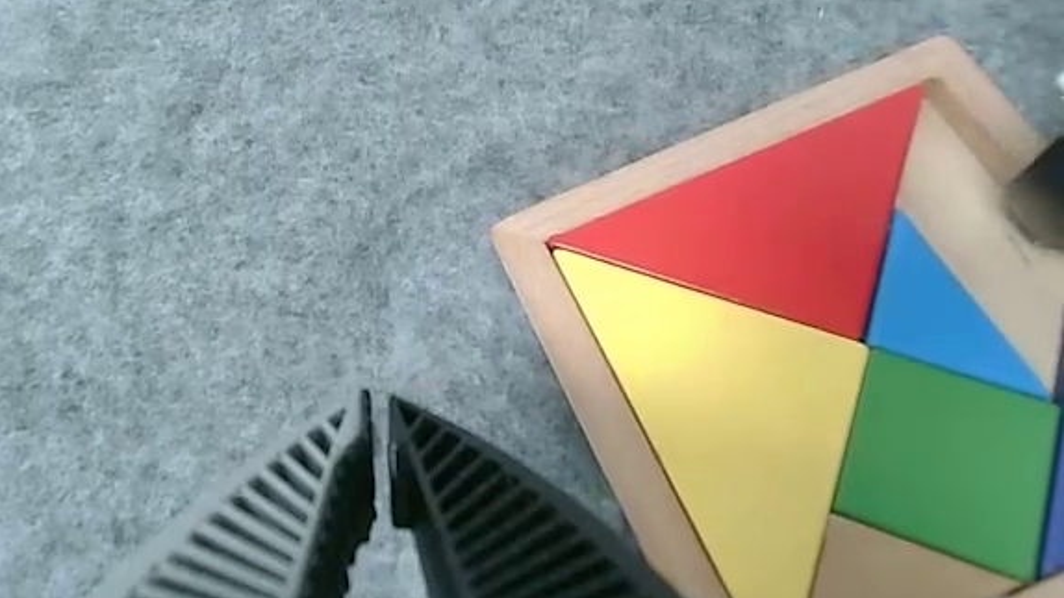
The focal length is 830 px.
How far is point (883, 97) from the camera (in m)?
0.20
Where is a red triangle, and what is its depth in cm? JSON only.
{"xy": [770, 228], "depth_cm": 19.5}
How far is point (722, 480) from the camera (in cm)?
17.4
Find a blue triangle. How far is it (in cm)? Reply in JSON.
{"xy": [935, 315], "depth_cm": 18.2}
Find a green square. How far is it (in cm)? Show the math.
Position in the image: (953, 461)
Endpoints: (926, 545), (977, 380)
Apparent size = √((977 − 926)² + (545 − 380)²) = 173 px
Real size ≈ 3.6 cm
Distance = focal length × real size / apparent size = 830 × 3.6 / 173 = 17.3 cm
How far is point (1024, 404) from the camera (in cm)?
17.2
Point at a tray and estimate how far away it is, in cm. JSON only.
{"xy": [714, 158], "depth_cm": 20.4}
